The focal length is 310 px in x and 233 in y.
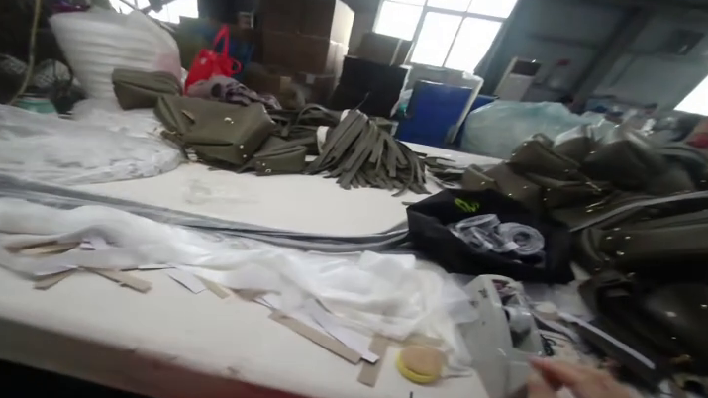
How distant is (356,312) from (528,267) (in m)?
0.382

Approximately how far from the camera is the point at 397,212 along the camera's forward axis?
85.2 centimetres

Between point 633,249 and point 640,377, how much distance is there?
29.5 centimetres

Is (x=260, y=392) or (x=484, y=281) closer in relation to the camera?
(x=260, y=392)

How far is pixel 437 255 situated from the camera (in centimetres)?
61.2

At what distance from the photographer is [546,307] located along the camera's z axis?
0.568m

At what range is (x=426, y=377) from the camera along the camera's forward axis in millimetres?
354

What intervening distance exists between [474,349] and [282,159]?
2.550ft

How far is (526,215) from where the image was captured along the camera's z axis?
827 millimetres

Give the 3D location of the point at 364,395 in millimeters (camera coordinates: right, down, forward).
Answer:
(14, 312, 325)

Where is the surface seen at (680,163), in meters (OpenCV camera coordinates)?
(0.883, -0.115, 0.937)

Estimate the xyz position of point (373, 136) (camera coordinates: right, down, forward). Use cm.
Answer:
(6.1, -26.8, 112.2)

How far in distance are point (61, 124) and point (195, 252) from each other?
600 mm

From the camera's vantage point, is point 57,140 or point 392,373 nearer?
point 392,373

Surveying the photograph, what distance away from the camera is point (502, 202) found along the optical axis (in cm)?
82.7

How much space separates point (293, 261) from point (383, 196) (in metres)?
0.514

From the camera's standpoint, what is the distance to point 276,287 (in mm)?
452

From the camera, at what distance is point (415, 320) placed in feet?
1.436

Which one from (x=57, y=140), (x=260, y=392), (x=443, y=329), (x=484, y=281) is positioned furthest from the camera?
(x=57, y=140)

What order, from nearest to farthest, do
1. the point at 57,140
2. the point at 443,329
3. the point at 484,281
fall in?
the point at 443,329
the point at 484,281
the point at 57,140

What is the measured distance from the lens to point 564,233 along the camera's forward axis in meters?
0.762

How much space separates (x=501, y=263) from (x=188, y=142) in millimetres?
921
